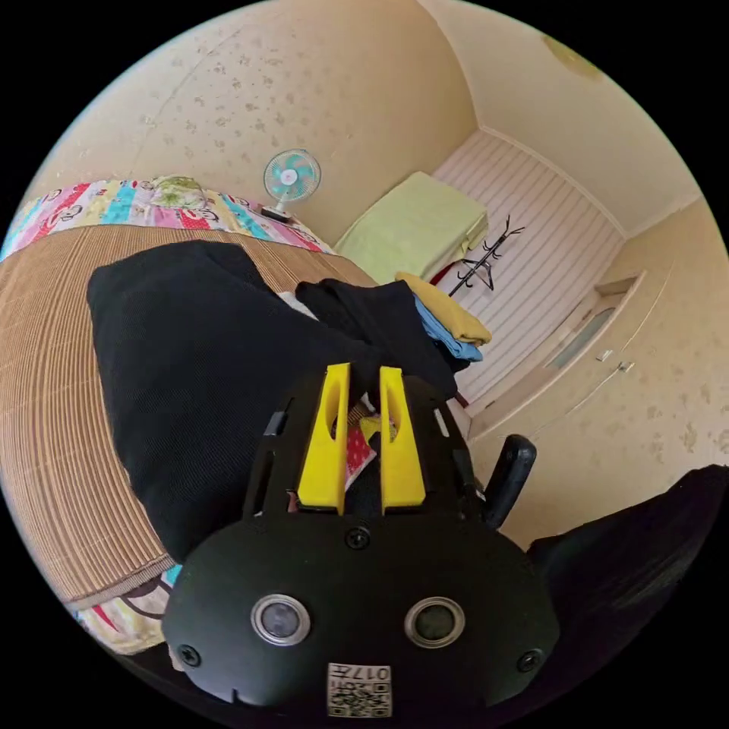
(1) Looking at this photo, is the spot at pixel (256, 240) or the spot at pixel (298, 459) farther from where the picture was taken?
Solution: My answer is the spot at pixel (256, 240).
(2) The spot at pixel (256, 240) and the spot at pixel (482, 209): distance, in millimeters?
Solution: 1931mm
(3) How much farther from the camera is the spot at pixel (327, 268) than the spot at pixel (423, 481), in millimeters?
Solution: By about 791mm.
(4) How far is the spot at pixel (323, 506) located from the spot at pixel (520, 281), in millimeters?
Solution: Roughly 2514mm.
(5) Could you estimate how far the spot at pixel (482, 209) is from the camera, in millimeters?
Solution: 1441mm.
(6) Could you estimate how far the spot at pixel (520, 281) is from the camera, in millimeters?
Solution: It's roughly 1752mm from the lens.
